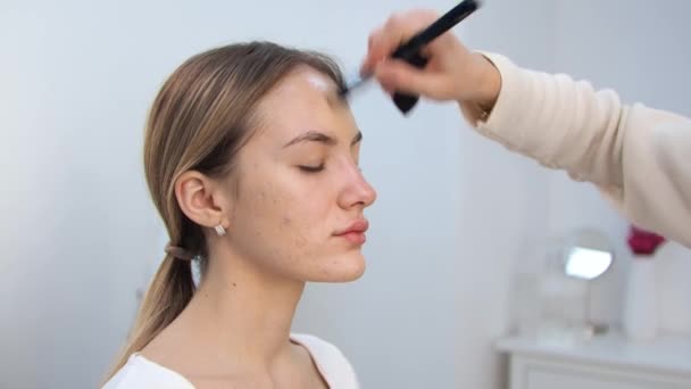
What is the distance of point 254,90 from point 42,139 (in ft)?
4.28

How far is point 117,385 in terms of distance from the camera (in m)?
0.83

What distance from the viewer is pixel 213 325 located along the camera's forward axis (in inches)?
36.7

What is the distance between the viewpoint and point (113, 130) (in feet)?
6.68

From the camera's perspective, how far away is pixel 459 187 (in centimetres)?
164

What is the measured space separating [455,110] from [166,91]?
845 mm

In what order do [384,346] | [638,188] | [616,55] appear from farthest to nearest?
[616,55] > [384,346] > [638,188]

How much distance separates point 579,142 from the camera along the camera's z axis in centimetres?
89

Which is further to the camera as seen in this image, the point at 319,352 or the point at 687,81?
the point at 687,81

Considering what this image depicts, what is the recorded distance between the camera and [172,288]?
1.04 metres

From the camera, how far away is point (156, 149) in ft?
3.12

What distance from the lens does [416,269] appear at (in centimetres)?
171

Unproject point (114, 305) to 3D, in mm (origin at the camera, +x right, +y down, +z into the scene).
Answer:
(-655, 314, 2078)

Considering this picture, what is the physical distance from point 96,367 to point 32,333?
0.20m

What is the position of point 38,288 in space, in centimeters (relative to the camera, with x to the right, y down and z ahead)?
(-84, 26, 201)

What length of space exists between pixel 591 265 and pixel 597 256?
0.03 metres

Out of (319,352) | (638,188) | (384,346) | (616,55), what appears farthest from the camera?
(616,55)

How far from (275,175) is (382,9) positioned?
36.5 inches

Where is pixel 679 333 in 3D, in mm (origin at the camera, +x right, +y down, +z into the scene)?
(906, 378, 1994)

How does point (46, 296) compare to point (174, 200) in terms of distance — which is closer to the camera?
point (174, 200)

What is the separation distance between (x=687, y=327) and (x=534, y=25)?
922 mm

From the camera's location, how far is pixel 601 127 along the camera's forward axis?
89 centimetres
